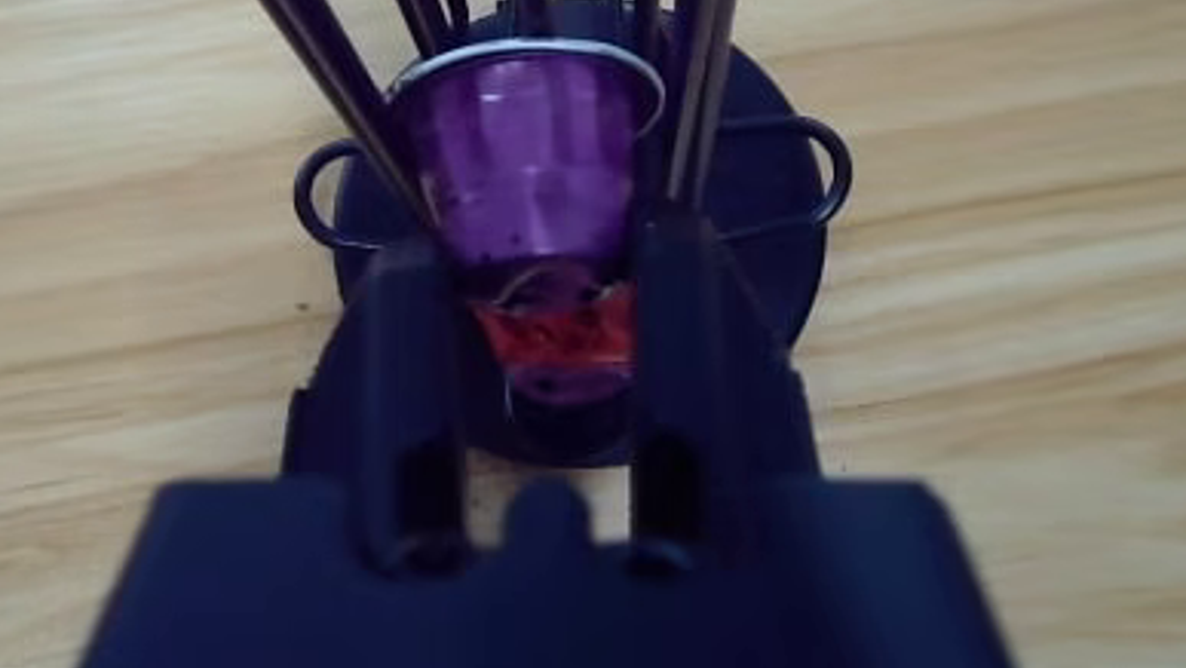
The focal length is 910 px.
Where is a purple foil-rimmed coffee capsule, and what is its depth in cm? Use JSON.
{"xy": [525, 127], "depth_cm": 11.2}
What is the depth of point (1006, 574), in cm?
18.6
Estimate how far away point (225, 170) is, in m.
0.219
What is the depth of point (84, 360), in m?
0.209
